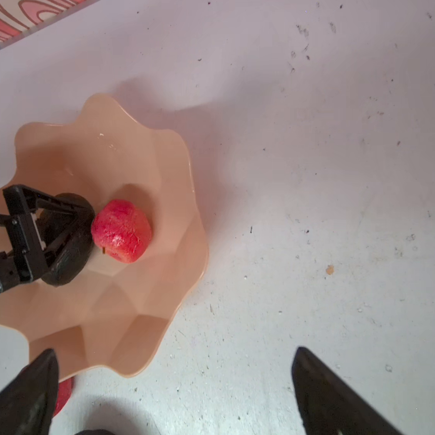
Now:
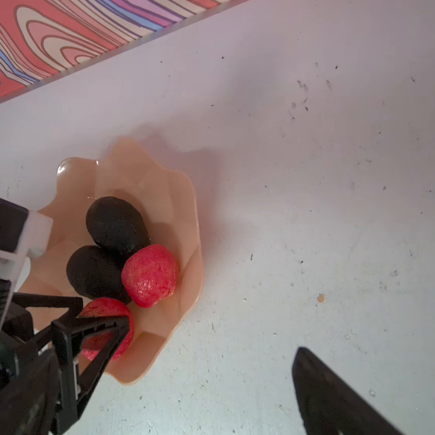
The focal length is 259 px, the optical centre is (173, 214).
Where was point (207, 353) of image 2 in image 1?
[206, 338]
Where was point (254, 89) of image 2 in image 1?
[247, 38]
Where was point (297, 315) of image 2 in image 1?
[304, 289]
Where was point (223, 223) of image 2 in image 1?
[217, 193]
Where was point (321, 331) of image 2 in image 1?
[331, 305]
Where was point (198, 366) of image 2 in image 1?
[197, 352]
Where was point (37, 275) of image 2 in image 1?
hidden
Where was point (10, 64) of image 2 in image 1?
out of view
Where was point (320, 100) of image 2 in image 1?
[324, 46]
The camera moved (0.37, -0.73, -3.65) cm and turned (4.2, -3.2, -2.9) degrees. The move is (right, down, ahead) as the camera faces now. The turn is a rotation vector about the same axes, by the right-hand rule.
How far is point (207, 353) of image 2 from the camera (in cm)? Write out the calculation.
Same point in image 1: (206, 338)
Lens distortion: small, but non-square pixels can throw off triangulation
Estimated depth: about 27.8 cm
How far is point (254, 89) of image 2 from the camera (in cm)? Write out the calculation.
Same point in image 1: (247, 38)
Lens distortion: small, but non-square pixels can throw off triangulation
Estimated depth: about 33.5 cm
